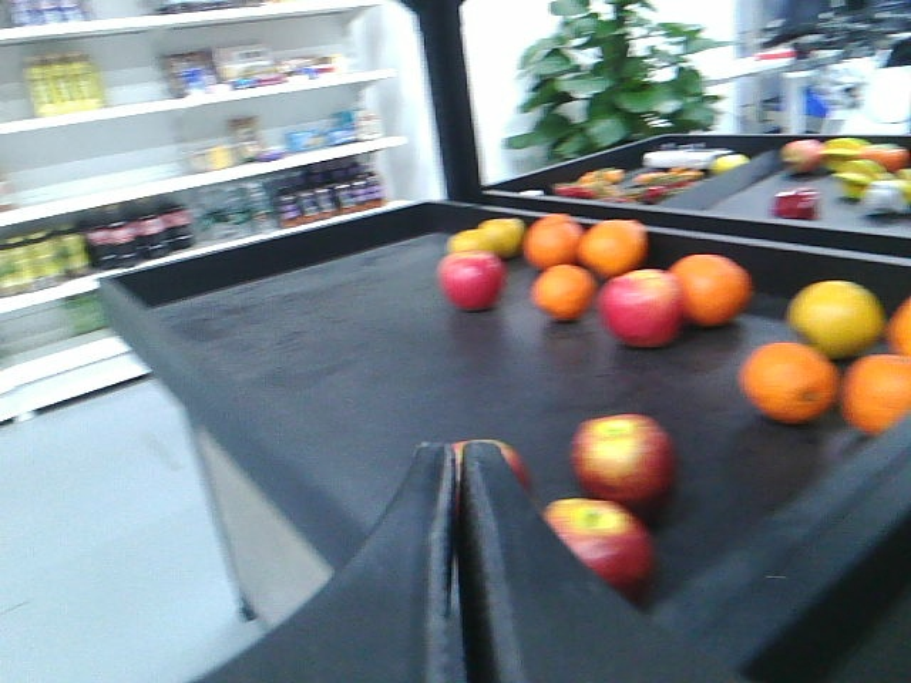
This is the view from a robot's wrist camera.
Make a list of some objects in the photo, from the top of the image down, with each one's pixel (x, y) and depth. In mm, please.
1. white shelf: [135, 24]; 2634 mm
2. red apple: [797, 155]; 1599 mm
3. dark bottle: [175, 218]; 2913 mm
4. orange fruit: [550, 241]; 1175 mm
5. orange fruit: [611, 248]; 1085 mm
6. red apple: [471, 279]; 1031 mm
7. orange fruit: [716, 288]; 861 mm
8. orange fruit: [564, 292]; 952 mm
9. red apple: [642, 308]; 828 mm
10. orange fruit: [898, 327]; 705 mm
11. orange fruit: [789, 382]; 635 mm
12. orange fruit: [876, 387]; 596 mm
13. red apple: [628, 460]; 521 mm
14. red apple: [607, 538]; 432 mm

